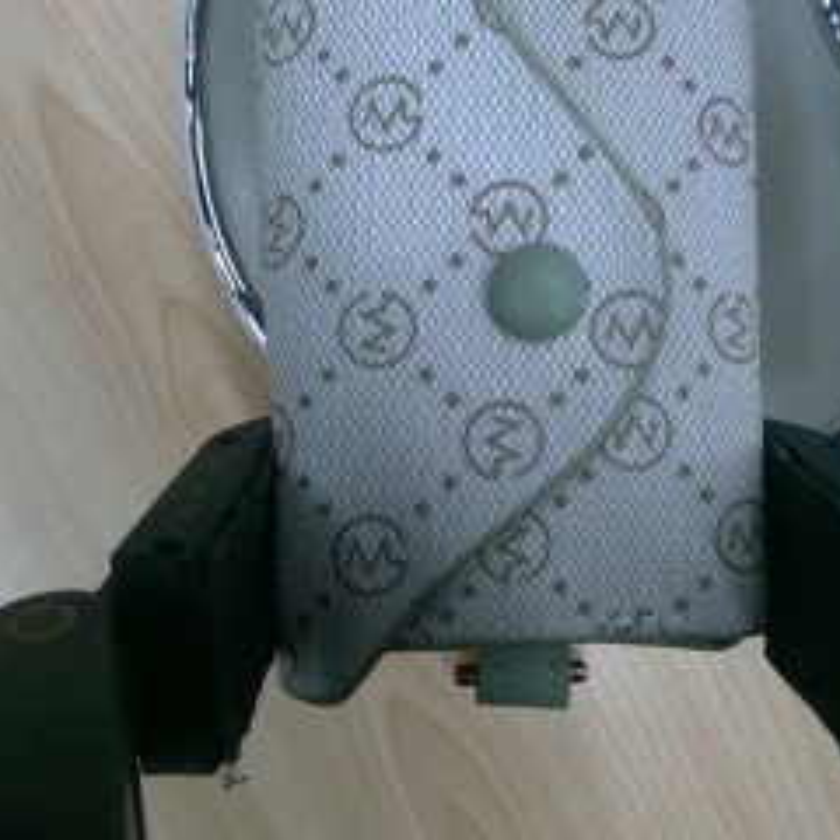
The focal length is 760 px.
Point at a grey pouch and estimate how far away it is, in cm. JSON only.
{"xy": [516, 330], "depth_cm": 8.2}
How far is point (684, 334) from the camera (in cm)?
8.3
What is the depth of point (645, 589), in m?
0.084
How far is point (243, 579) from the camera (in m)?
0.077
